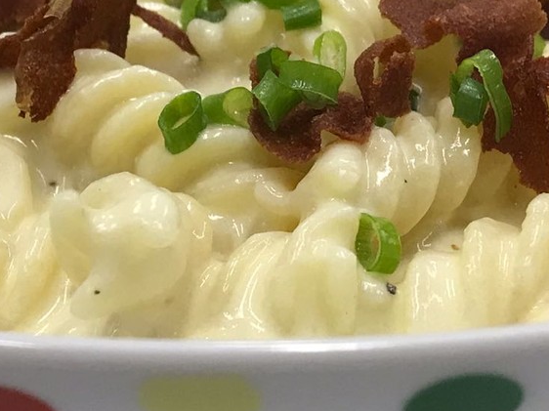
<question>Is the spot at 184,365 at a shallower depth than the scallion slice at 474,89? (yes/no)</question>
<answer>yes</answer>
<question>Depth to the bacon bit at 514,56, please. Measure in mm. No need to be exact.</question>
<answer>202</answer>
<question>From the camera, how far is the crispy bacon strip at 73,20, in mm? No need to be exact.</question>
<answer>205</answer>
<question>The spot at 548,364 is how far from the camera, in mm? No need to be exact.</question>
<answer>151</answer>
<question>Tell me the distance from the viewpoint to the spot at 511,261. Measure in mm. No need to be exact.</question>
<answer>183</answer>
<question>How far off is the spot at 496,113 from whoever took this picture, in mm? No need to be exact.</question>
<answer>195</answer>
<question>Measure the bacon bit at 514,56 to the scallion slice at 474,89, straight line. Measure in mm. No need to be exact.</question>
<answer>10</answer>
